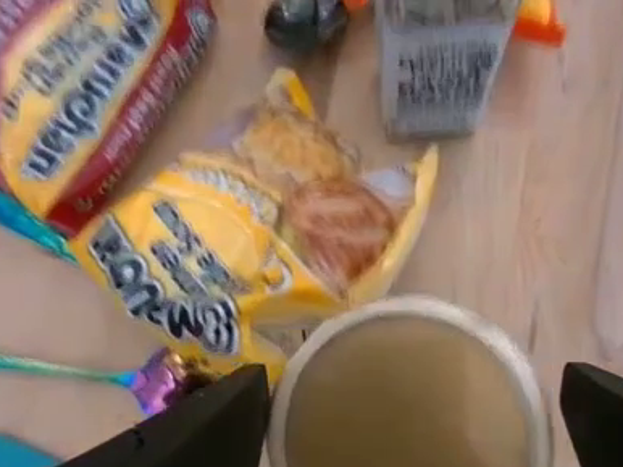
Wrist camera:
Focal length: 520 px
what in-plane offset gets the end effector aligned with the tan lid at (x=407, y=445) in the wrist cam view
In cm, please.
left by 0.2 cm, down by 0.9 cm
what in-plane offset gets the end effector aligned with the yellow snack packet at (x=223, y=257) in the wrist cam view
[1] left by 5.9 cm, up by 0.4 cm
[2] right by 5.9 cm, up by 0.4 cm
[1] left by 5.9 cm, up by 0.4 cm
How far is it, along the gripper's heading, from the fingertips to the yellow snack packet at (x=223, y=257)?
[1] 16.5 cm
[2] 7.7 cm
[2] 7.7 cm
